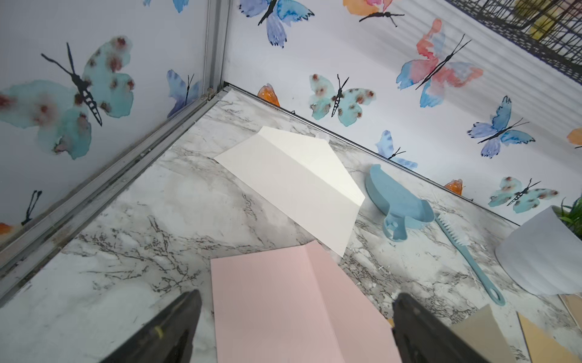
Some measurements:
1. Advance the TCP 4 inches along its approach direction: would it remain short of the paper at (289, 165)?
yes
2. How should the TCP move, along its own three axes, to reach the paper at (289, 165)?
left: 0.3 inches / down: 1.7 inches / forward: 10.4 inches
